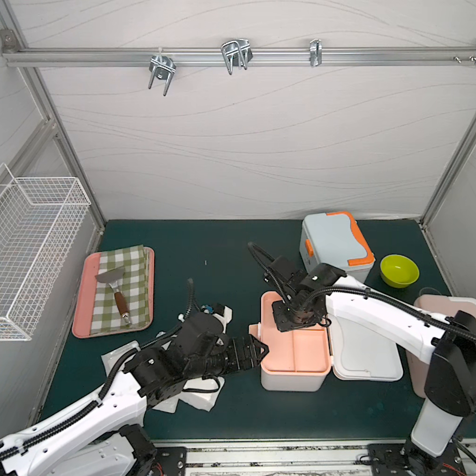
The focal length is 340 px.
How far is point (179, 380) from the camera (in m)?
0.557
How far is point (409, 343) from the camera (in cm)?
50.2
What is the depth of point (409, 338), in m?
0.492
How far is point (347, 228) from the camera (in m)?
1.012
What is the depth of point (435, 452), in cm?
62.8
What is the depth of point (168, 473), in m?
0.740
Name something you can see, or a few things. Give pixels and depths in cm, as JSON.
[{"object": "green bowl", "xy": [397, 270], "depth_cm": 108.6}, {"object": "green checkered cloth", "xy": [134, 285], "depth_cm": 105.0}, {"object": "spatula with wooden handle", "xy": [117, 273], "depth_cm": 108.2}]
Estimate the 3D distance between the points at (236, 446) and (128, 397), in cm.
38.8
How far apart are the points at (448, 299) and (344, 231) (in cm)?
32.1
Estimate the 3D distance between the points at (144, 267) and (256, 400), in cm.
54.1
